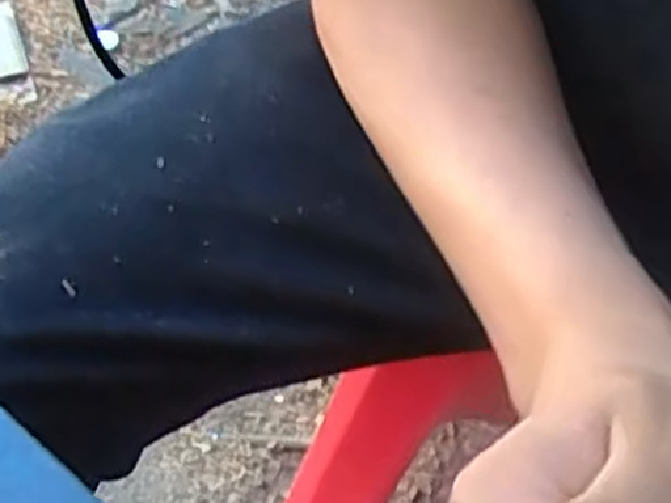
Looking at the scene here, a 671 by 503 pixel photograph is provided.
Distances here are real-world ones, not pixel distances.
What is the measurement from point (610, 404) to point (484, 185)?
0.119m

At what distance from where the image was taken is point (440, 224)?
33.9cm

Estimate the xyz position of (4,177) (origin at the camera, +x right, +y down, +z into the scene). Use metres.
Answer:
(-0.137, -0.031, 0.391)

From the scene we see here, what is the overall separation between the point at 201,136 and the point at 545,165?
0.476 ft

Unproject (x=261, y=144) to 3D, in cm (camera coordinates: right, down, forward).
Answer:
(-3.1, -4.4, 39.8)

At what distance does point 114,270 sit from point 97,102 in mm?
91

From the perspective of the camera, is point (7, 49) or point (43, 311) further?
point (7, 49)

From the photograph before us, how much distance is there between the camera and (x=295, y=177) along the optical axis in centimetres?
39.9

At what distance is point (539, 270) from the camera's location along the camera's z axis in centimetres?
29.7

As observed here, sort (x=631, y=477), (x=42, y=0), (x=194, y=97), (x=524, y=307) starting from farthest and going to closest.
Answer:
1. (x=42, y=0)
2. (x=194, y=97)
3. (x=524, y=307)
4. (x=631, y=477)

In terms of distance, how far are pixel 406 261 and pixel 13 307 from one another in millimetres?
166

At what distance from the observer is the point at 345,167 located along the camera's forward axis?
41.3 cm

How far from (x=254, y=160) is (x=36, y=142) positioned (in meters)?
0.096

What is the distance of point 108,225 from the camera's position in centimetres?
37.5

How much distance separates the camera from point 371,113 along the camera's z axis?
37.3cm

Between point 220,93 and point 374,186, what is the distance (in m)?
0.077

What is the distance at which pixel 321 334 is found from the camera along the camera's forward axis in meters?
0.399

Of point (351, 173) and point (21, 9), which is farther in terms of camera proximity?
point (21, 9)

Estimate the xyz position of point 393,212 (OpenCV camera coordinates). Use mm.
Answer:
(25, -17, 421)

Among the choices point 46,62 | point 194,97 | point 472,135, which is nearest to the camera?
point 472,135

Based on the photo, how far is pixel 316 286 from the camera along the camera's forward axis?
39.7 cm

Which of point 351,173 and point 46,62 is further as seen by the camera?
point 46,62

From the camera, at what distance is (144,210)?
14.92 inches
